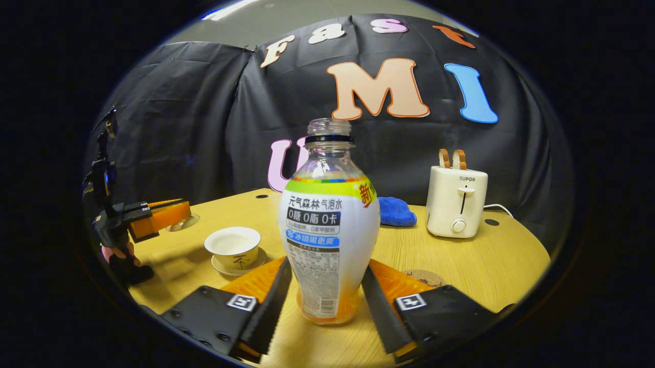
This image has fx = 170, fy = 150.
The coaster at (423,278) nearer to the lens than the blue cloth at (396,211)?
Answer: Yes.
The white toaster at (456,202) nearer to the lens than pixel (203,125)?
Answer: Yes.
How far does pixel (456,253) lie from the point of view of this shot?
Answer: 22.8 cm.
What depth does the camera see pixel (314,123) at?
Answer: 9.4 cm.
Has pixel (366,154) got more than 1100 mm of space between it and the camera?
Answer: No.
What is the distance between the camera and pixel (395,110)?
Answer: 60.0 cm.
